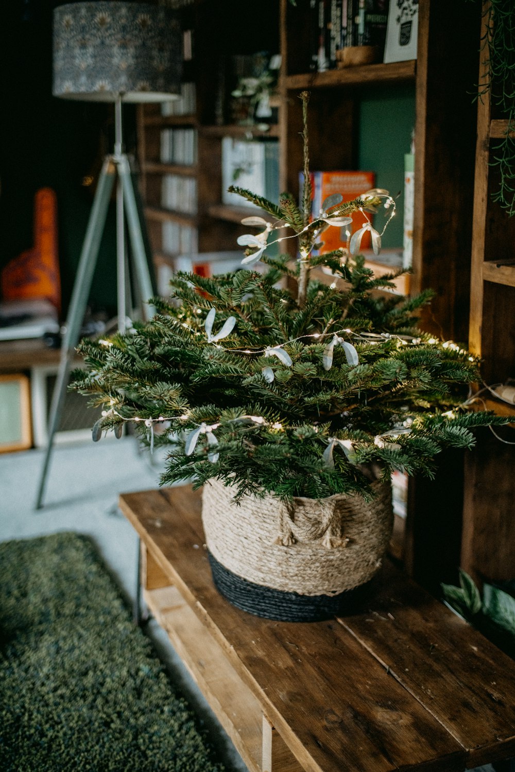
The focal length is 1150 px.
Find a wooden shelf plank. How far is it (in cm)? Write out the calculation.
Pixel: (355, 75)
Edge pixels: (284, 83), (415, 67)
Size in the image = sqrt((415 - 284)^2 + (83 - 67)^2) = 132 px
True size ≈ 28.4 cm
Distance from the camera = focal length * true size / size in the image = 1150 * 28.4 / 132 = 247.4 cm
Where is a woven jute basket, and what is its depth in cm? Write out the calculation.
Pixel: (295, 550)
Edge pixels: (208, 552), (386, 547)
Size in the image = sqrt((386 - 208)^2 + (552 - 547)^2) = 178 px
True size ≈ 31.1 cm
Distance from the camera = focal length * true size / size in the image = 1150 * 31.1 / 178 = 200.9 cm
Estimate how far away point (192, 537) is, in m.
2.381
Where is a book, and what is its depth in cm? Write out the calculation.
Pixel: (348, 194)
Edge pixels: (338, 171), (341, 247)
Size in the image = sqrt((341 - 338)^2 + (247 - 171)^2) = 76 px
True size ≈ 18.6 cm
Distance from the camera = focal length * true size / size in the image = 1150 * 18.6 / 76 = 281.4 cm
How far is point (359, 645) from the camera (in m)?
2.012
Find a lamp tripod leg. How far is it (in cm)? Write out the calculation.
Pixel: (79, 308)
Edge pixels: (35, 506), (109, 160)
Size in the image = sqrt((109 - 35)^2 + (506 - 160)^2) = 354 px
True size ≈ 104.0 cm
Distance from the camera = focal length * true size / size in the image = 1150 * 104.0 / 354 = 337.9 cm
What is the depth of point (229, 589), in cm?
210.0
